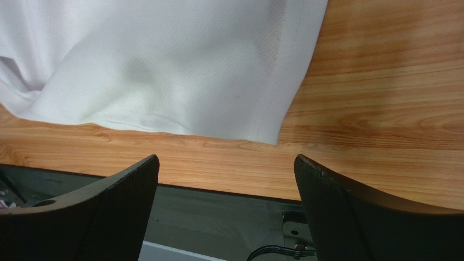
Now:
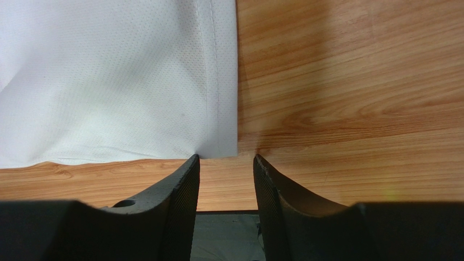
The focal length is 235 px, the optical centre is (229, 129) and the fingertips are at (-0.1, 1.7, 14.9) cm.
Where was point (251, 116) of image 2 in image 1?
[309, 111]
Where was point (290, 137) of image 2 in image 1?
[341, 136]
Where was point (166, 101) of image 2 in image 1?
[228, 80]
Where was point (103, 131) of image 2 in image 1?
[156, 99]
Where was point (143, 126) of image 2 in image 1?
[196, 100]
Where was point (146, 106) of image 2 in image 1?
[207, 81]
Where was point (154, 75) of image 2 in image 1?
[225, 54]
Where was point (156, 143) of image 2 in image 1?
[206, 121]
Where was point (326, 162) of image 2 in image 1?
[370, 165]
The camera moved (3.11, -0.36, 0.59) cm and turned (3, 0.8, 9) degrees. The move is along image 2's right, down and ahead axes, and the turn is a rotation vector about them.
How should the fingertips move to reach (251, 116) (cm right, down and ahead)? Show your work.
Same point in image 1: (309, 111)
Lens distortion: small
Without the rotation = (309, 111) rotated by (-3, -0.8, -9) degrees = (302, 111)
Parallax in x = 302 - 251 = 51 px
Pixels from centre = 302 - 229 = 73 px
Depth = (focal length · move right - pixels from centre · move ahead) / parallax = (235 · 3.11 - 73 · 0.59) / 51 = (730.85 - 43.07) / 51 = 687.78 / 51 = 13.5 cm
Right of the camera = (x - centre x) · depth / focal length = (251 - 229) · 13.5 / 235 = 1.3 cm
Down from the camera = (y - centre y) · depth / focal length = (116 - 129) · 13.5 / 235 = -0.7 cm
Offset = (right, down, depth) - fingertips = (1.3, -0.7, 13.5) - (-0.1, 1.7, 14.9) = (1.4, -2.4, -1.4) cm
Between the fingers? no
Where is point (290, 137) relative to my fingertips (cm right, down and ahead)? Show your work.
Same point in image 1: (341, 136)
Lens distortion: small
Without the rotation = (341, 136) rotated by (-3, -0.8, -9) degrees = (338, 131)
Parallax in x = 338 - 290 = 48 px
Pixels from centre = 338 - 229 = 109 px
Depth = (focal length · move right - pixels from centre · move ahead) / parallax = (235 · 3.11 - 109 · 0.59) / 48 = (730.85 - 64.31) / 48 = 666.54 / 48 = 13.9 cm
Right of the camera = (x - centre x) · depth / focal length = (290 - 229) · 13.9 / 235 = 3.6 cm
Down from the camera = (y - centre y) · depth / focal length = (137 - 129) · 13.9 / 235 = 0.5 cm
Offset = (right, down, depth) - fingertips = (3.6, 0.5, 13.9) - (-0.1, 1.7, 14.9) = (3.7, -1.2, -1.0) cm
Between the fingers? maybe
